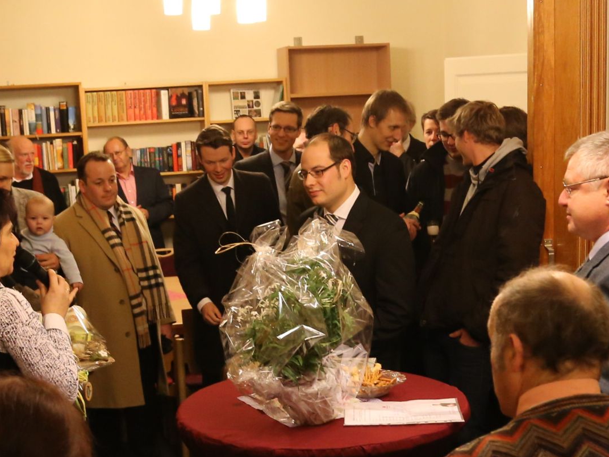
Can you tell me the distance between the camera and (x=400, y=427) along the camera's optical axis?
2.48 meters

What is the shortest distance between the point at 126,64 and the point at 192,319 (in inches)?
173

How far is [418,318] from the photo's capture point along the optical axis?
3878 mm

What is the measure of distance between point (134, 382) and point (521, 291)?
2.78m

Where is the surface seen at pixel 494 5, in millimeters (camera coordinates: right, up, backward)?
(1654, 1934, -7486)

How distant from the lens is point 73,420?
61.4 inches

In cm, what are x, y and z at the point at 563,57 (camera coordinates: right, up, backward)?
(108, 72, -359)

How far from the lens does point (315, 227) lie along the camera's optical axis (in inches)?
108

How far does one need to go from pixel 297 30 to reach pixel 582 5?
516 cm

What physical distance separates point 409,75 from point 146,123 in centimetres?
264

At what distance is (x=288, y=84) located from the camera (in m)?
8.23

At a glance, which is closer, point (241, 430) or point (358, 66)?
point (241, 430)

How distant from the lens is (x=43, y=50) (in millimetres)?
8096

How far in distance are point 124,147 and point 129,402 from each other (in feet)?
12.1

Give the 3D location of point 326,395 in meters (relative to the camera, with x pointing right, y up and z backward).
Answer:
(0.06, -0.49, -2.47)

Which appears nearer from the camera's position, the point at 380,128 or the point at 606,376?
the point at 606,376

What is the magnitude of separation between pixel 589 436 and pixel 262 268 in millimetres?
1250

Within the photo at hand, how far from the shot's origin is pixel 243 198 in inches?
172

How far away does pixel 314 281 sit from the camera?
2449 mm

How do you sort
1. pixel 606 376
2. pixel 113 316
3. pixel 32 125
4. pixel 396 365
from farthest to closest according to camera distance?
pixel 32 125, pixel 113 316, pixel 396 365, pixel 606 376

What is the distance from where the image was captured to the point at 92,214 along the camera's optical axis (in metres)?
4.05

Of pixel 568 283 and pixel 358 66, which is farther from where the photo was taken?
pixel 358 66

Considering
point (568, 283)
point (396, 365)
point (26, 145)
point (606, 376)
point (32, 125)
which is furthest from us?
point (32, 125)
